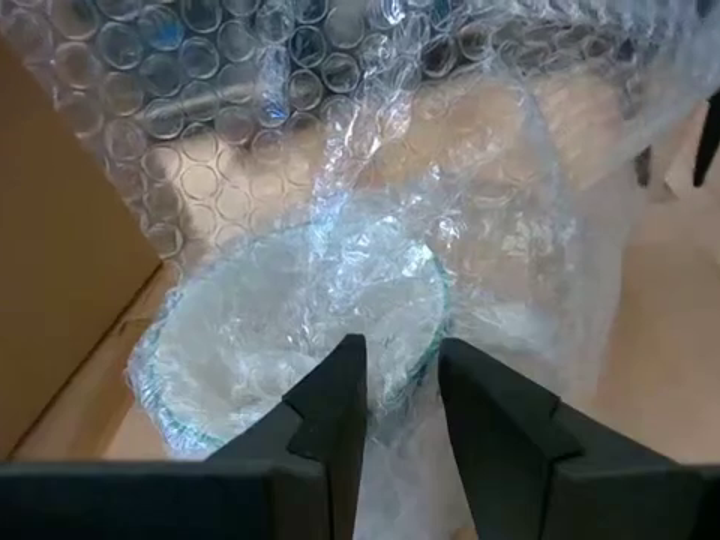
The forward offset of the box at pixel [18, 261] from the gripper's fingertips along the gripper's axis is 15.2 centimeters.
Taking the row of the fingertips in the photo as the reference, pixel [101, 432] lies below it.
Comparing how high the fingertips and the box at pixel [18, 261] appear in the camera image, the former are lower.
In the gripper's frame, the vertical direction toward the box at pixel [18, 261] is down.
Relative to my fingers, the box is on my left.
